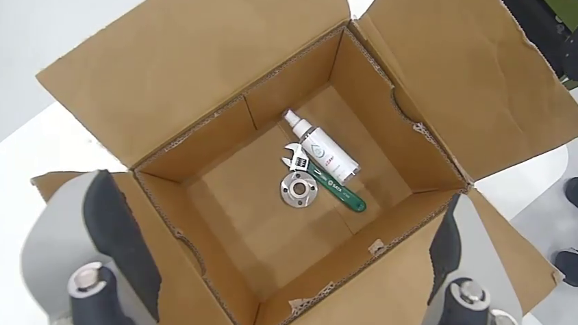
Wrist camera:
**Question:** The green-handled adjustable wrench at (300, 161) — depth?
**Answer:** The depth is 51.8 centimeters.

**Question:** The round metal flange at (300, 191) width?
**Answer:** Approximately 5.8 centimeters.

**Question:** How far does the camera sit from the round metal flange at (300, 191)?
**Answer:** The round metal flange at (300, 191) sits about 51.9 centimeters away.

